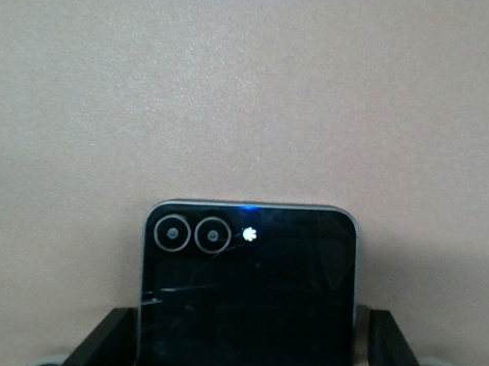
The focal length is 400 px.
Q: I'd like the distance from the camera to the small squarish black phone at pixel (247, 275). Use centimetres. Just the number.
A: 13.7
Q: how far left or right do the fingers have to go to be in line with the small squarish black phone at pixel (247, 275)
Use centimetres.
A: left 0.1
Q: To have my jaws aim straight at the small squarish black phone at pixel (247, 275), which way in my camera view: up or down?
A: up
